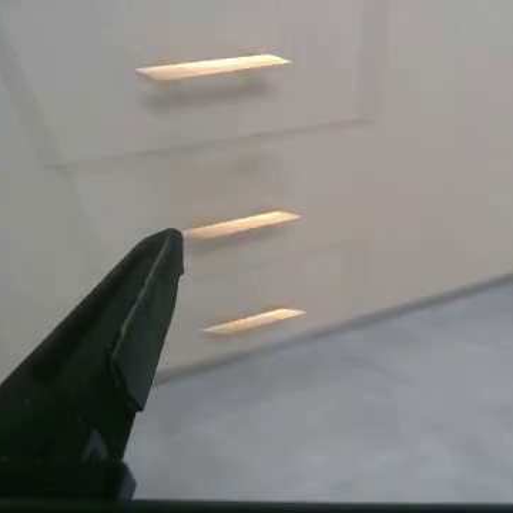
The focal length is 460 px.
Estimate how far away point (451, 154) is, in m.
0.718
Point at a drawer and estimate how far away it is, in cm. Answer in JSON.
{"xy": [77, 43], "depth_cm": 44.5}
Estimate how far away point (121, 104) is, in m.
0.499
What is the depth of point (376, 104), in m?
0.610
